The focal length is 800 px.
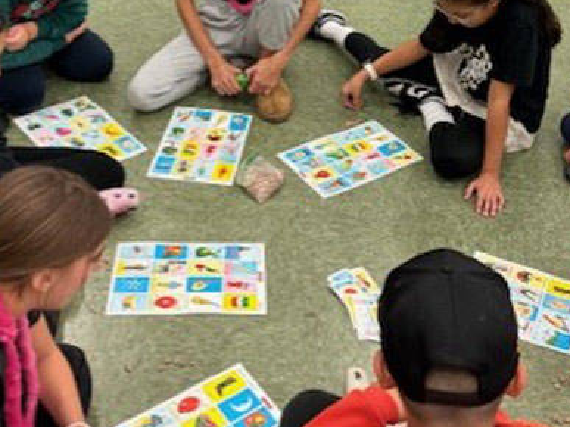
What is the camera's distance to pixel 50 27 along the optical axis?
2573 millimetres

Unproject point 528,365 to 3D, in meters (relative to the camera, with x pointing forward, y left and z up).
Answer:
(1.88, -0.57, -0.36)

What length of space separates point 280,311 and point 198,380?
28cm

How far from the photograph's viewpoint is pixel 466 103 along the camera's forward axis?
2506 mm

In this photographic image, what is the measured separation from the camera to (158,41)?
295 cm

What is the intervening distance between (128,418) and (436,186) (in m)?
1.15

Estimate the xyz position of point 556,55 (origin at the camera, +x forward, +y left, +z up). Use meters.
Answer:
(2.97, -1.01, 0.59)

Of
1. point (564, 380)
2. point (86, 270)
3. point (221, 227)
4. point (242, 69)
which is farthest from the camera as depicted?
point (242, 69)

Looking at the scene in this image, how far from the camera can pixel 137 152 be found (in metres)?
2.46

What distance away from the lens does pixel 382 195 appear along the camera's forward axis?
235 centimetres

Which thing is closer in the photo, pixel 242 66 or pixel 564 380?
pixel 564 380

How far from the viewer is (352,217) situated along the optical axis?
227 centimetres

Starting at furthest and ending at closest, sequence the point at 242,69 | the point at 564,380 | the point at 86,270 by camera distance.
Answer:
the point at 242,69
the point at 564,380
the point at 86,270

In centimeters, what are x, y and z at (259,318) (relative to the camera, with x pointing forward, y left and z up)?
(197, 6, -26)

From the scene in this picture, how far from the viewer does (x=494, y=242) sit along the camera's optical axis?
2.21 m

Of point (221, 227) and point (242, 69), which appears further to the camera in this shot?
point (242, 69)

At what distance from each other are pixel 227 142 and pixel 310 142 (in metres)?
0.26

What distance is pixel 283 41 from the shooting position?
2673 millimetres

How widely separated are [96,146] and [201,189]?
1.24 feet

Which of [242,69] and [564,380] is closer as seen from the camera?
[564,380]

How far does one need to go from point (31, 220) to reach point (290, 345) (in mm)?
907

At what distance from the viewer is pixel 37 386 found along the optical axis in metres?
1.40

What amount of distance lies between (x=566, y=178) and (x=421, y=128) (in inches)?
18.9
